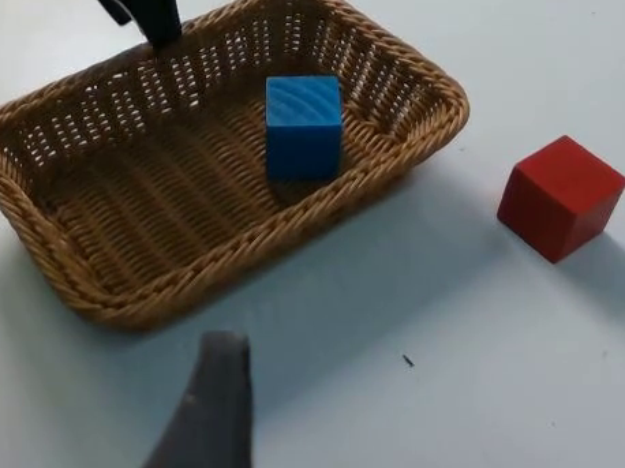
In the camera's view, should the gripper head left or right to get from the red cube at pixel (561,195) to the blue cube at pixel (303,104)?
Left

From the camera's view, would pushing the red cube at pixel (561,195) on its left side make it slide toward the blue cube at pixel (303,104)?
No

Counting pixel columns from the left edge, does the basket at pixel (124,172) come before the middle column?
Yes

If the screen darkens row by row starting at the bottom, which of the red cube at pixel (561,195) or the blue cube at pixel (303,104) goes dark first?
The red cube

